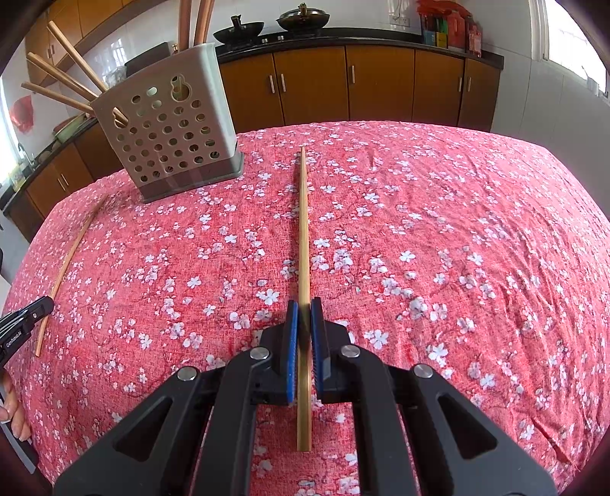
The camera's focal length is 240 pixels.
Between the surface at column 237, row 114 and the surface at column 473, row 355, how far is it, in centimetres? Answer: Approximately 139.9 centimetres
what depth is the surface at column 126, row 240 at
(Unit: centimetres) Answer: Approximately 19.1 centimetres
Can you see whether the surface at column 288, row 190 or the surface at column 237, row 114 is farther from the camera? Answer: The surface at column 237, row 114
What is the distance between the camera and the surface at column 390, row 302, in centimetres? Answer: Approximately 12.8 centimetres
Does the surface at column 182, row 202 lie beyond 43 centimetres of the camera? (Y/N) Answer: N
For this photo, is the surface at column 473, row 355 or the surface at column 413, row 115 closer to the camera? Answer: The surface at column 473, row 355
